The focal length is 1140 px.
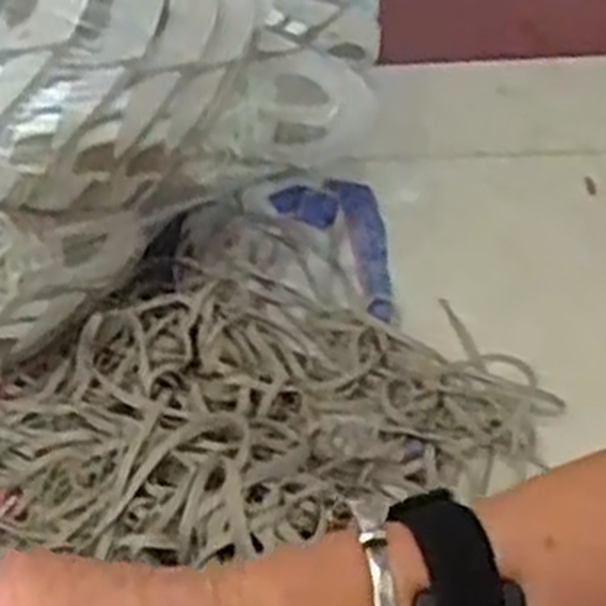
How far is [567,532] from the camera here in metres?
0.36

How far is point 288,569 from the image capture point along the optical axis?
0.35 metres

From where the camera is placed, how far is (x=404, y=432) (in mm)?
954

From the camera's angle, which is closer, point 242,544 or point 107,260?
point 242,544

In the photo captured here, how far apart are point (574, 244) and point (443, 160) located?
151mm

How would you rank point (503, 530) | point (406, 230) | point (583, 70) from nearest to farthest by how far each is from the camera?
point (503, 530) → point (406, 230) → point (583, 70)

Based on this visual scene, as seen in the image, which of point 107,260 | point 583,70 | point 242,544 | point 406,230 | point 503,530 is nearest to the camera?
point 503,530

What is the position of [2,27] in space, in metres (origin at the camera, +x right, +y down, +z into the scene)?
(-0.227, -0.209, 0.847)

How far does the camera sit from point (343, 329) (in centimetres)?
103.1

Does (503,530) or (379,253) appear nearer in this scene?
(503,530)

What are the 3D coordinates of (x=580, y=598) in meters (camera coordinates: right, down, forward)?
(0.085, 0.091, 0.359)

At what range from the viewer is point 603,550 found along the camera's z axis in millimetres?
358

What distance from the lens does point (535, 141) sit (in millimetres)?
1205

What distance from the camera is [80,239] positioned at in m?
0.93

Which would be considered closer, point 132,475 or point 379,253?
point 132,475

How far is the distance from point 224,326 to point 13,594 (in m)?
0.64

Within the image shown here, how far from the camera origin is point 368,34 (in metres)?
1.10

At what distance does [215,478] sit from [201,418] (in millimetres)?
72

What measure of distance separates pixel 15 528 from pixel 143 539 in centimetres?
11.9

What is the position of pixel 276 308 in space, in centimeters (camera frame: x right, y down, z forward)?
(-2.5, 0.5, 103.5)

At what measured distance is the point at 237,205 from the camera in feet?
3.65

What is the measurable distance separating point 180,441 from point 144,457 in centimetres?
3.0

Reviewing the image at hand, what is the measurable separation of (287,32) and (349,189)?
7.09 inches
